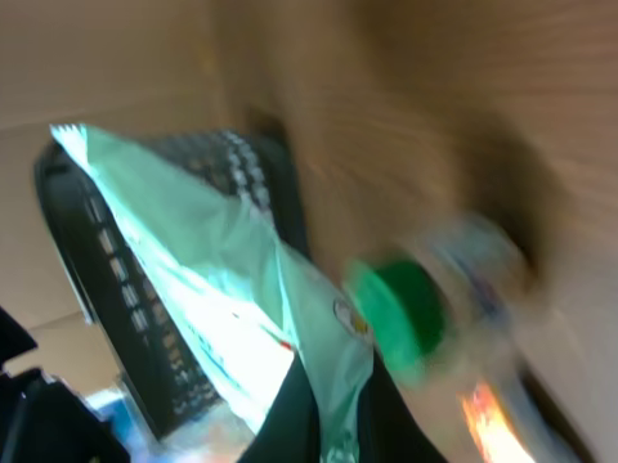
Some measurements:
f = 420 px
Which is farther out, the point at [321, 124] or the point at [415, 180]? point at [321, 124]
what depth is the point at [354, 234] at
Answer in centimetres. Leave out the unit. 42.2
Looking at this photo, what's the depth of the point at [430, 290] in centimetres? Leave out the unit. 20.4
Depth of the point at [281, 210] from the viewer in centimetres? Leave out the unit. 55.5
